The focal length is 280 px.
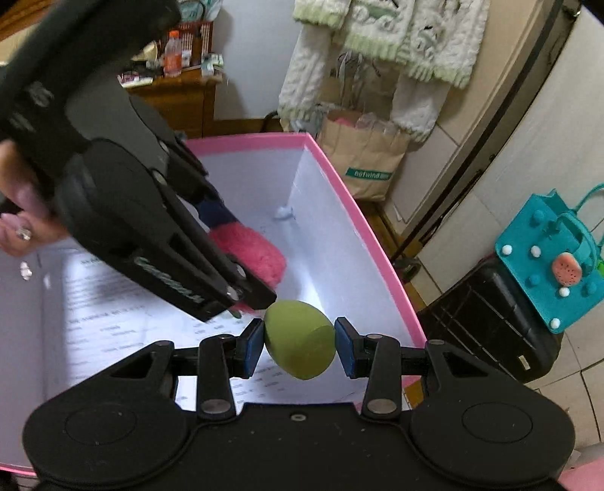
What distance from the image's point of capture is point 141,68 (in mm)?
720

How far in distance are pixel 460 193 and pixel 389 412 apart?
1006 mm

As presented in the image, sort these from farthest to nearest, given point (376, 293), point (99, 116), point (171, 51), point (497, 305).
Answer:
point (171, 51)
point (497, 305)
point (376, 293)
point (99, 116)

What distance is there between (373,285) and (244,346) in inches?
4.27

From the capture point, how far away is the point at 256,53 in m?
1.065

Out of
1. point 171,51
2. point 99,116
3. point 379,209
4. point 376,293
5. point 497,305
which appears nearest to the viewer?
point 99,116

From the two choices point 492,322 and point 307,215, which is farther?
point 492,322

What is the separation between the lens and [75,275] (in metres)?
0.215

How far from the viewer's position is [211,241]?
0.123 m

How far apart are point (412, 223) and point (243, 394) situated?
1161 mm

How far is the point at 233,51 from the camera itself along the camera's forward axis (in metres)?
1.020

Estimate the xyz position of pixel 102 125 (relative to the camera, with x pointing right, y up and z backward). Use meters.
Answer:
(-0.078, 0.055, -0.084)

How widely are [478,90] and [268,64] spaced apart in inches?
38.22

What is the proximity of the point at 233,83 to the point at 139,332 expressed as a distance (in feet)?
4.488

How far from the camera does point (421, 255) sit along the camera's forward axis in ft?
3.397

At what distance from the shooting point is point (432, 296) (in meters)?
1.019

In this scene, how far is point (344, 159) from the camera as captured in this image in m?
0.932

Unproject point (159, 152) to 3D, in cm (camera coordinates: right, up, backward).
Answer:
(-7.2, 5.7, -12.7)

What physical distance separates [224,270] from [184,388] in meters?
0.132

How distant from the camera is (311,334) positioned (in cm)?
13.2

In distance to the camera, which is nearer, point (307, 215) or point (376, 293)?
point (376, 293)

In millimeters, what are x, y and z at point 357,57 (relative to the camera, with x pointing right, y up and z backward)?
(285, 950, -1035)

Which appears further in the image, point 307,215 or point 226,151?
point 307,215
